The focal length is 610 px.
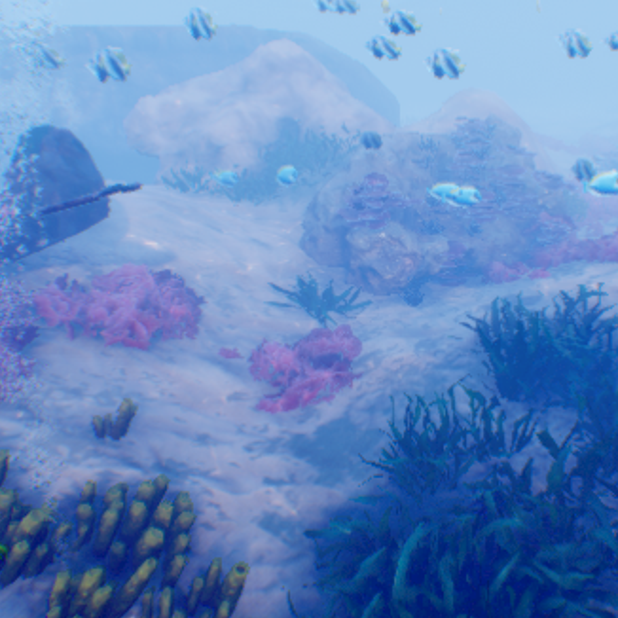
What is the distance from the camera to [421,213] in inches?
637

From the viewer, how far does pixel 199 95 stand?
2211cm

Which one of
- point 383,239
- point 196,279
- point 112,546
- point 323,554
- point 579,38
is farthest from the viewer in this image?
point 383,239

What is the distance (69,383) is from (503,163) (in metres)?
13.3

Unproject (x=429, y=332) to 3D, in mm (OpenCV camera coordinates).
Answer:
(2440, 440, 11764)

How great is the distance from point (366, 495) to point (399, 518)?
19.9 inches

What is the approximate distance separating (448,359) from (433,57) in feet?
17.7

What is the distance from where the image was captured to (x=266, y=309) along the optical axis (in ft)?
44.5

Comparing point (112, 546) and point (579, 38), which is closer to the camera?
point (112, 546)

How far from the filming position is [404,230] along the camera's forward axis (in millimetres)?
14739

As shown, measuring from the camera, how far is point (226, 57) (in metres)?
27.7

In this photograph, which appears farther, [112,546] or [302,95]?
[302,95]

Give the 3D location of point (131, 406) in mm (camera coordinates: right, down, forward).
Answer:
(-2075, 1159, 7996)

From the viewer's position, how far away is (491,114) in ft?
64.5

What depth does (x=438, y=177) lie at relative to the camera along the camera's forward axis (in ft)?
60.0

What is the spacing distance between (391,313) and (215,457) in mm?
6279

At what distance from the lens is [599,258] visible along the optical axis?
12.8 meters

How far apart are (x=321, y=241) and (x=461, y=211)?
395 centimetres

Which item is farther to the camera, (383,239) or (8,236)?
(383,239)

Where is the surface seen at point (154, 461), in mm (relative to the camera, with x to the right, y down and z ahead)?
(-1783, 1820, 7934)

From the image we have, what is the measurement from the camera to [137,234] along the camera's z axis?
1378 centimetres

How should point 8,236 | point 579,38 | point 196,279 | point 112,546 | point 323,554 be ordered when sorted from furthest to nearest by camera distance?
point 196,279
point 8,236
point 579,38
point 323,554
point 112,546

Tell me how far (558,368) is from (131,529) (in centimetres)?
652
